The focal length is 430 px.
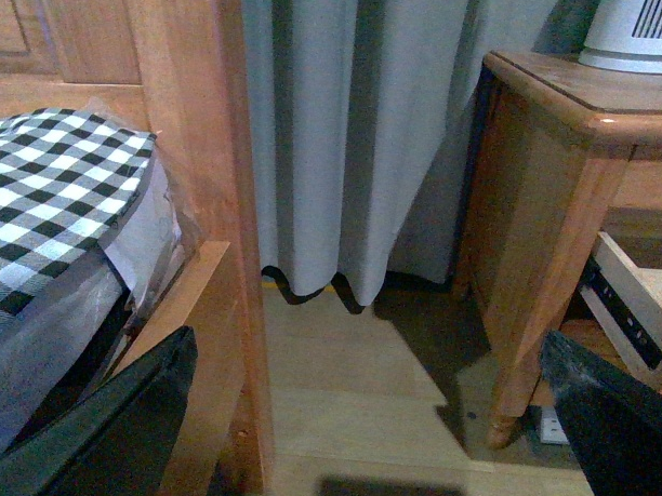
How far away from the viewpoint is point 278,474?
60.8cm

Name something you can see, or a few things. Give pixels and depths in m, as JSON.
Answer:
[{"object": "nightstand", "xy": [545, 172], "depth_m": 0.496}]

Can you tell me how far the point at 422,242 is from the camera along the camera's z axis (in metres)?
0.93

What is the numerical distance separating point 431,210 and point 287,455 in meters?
0.53

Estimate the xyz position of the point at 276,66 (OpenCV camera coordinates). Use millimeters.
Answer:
(-86, -286, 680)

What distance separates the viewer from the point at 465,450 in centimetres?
64.6

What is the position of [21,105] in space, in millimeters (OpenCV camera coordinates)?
(-233, -107, 321)

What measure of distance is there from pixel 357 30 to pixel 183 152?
0.47 meters

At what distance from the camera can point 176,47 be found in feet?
0.95

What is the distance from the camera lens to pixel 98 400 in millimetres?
73

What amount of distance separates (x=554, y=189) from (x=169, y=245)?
0.40 meters

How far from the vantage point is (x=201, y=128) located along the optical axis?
31.5 cm

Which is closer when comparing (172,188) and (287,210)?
(172,188)

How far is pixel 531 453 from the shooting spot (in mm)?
643

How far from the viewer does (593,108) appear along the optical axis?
1.297 feet

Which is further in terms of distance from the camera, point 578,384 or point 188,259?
point 188,259

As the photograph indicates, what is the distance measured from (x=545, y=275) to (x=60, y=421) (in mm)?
500

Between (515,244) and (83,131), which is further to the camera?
(515,244)
